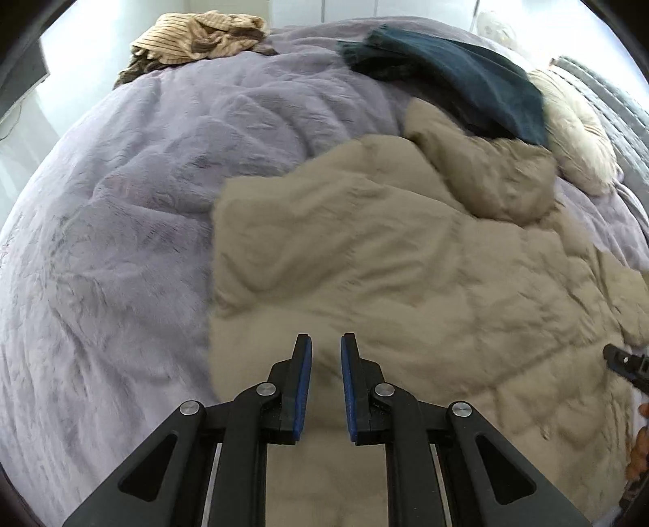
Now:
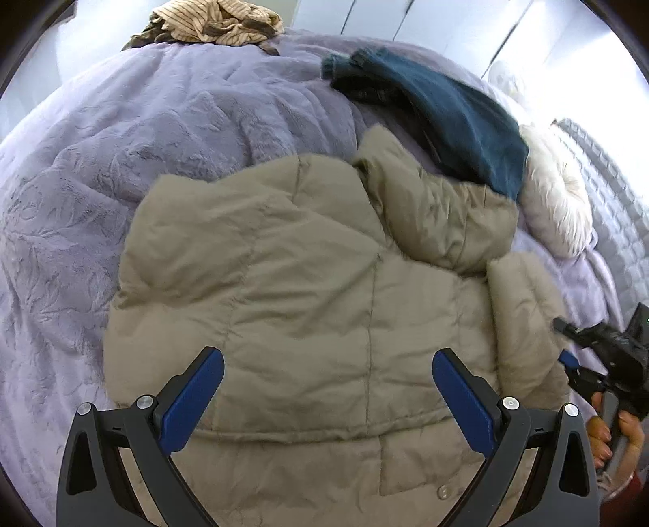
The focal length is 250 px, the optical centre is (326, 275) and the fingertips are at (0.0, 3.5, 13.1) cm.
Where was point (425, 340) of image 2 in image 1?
[511, 289]
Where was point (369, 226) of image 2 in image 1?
[439, 193]
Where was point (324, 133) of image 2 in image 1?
[366, 115]
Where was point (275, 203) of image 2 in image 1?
[361, 185]
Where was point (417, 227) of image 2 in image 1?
[480, 187]
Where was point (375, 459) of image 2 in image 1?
[492, 408]
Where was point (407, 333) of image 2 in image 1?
[496, 284]
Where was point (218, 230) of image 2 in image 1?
[315, 220]
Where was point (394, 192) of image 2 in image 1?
[453, 158]
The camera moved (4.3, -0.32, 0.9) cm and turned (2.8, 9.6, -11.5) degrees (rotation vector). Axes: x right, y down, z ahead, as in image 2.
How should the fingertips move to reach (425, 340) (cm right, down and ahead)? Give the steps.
In image 1: (511, 289)
Lens distortion: too large to triangulate
Depth by eye ≈ 17.6 cm
Right of the camera ≈ 7.6 cm
Down from the camera ≈ 5.0 cm
From the fingertips = (right, down, depth) − fingertips = (7.6, 5.0, 17.6) − (0.0, 3.5, 13.1) = (7.6, 1.5, 4.5) cm
Between the fingers? no
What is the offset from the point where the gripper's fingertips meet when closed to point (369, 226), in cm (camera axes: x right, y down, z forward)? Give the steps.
In image 1: (439, 193)
Lens distortion: too large to triangulate
Depth by eye ≈ 21.2 cm
Right of the camera ≈ 3.8 cm
Down from the camera ≈ -4.3 cm
From the fingertips = (right, down, depth) − fingertips = (3.8, -4.3, 21.2) − (0.0, 3.5, 13.1) = (3.8, -7.8, 8.1) cm
Between the fingers? no
